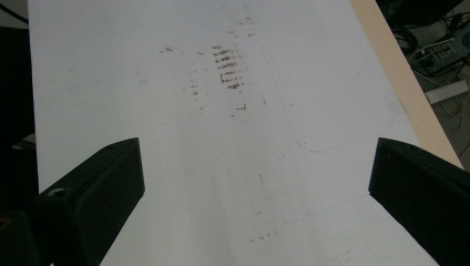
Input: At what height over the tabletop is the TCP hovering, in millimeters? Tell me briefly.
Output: The tips are 187 millimeters up.
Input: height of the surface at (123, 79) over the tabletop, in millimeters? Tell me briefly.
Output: It's 0 millimeters up.
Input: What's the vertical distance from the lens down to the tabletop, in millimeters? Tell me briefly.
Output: It's 292 millimeters up.
